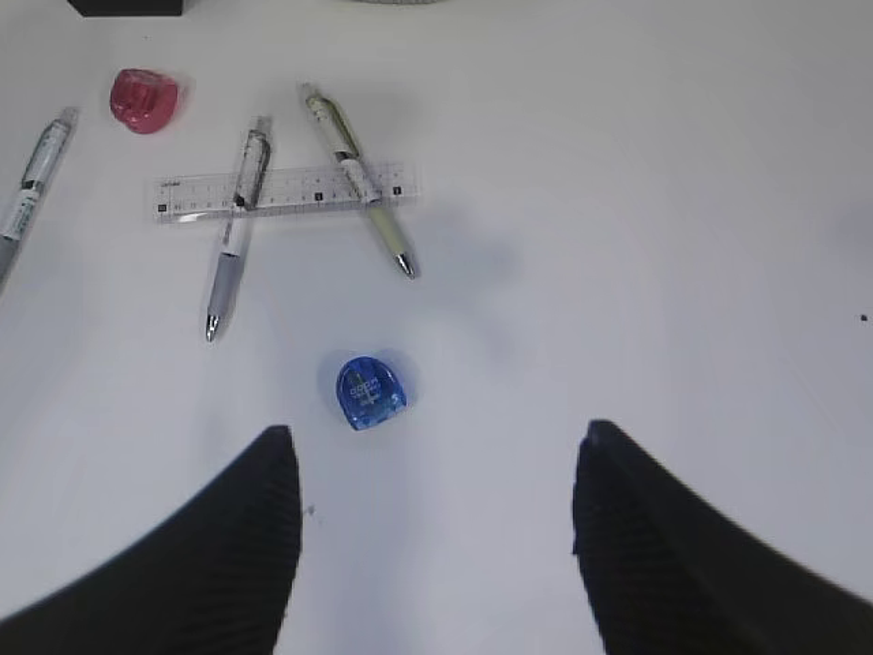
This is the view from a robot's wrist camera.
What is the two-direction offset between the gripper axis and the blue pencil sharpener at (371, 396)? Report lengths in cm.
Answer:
left by 3.2 cm and down by 14.0 cm
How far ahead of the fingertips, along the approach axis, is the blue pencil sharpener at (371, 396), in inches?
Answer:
9.3 in
